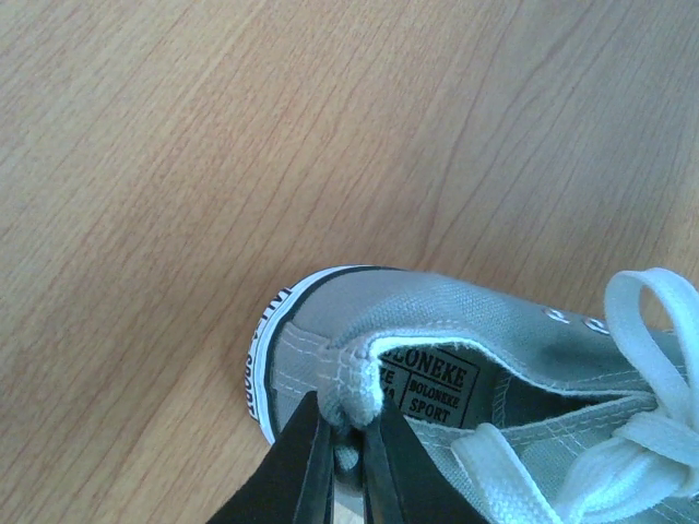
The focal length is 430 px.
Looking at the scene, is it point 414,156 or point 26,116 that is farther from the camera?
point 414,156

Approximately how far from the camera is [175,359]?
13.2 cm

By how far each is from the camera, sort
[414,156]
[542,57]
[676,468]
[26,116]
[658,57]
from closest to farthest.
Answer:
[676,468] < [26,116] < [414,156] < [542,57] < [658,57]

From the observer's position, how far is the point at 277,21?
154 mm

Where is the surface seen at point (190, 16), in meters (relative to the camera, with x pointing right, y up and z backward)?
(-0.053, 0.084, -0.144)

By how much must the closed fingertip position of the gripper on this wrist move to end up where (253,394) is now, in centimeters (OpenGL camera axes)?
(-2.8, -0.4, -3.1)

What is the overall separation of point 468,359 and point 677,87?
0.20m

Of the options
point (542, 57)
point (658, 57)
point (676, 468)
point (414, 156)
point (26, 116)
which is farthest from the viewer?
point (658, 57)

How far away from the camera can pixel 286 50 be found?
6.04 inches

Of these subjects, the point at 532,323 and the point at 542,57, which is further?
the point at 542,57

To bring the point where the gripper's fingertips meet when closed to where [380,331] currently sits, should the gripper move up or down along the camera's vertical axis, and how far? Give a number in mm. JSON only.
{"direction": "up", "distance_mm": 20}

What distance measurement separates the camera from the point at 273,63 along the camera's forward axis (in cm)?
15.2

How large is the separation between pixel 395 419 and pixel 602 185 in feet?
0.57

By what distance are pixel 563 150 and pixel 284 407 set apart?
0.17 meters

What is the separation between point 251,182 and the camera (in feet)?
0.48

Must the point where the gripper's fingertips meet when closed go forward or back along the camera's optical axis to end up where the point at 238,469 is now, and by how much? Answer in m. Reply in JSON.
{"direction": "forward", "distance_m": 0.039}

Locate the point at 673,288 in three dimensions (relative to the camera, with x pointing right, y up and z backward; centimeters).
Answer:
(8.4, -0.6, -10.8)

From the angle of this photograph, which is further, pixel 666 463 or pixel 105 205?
pixel 105 205

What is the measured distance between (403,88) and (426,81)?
11mm

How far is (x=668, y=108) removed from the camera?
216mm

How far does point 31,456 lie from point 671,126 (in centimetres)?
29.9

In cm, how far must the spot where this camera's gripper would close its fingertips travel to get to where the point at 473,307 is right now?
4.2

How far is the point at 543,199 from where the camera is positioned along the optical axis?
184 millimetres

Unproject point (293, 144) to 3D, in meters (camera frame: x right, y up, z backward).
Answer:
(-0.018, 0.042, -0.151)

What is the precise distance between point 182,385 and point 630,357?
0.13m

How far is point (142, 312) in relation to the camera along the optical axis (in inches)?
5.13

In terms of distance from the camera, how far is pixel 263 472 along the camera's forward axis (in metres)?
0.06
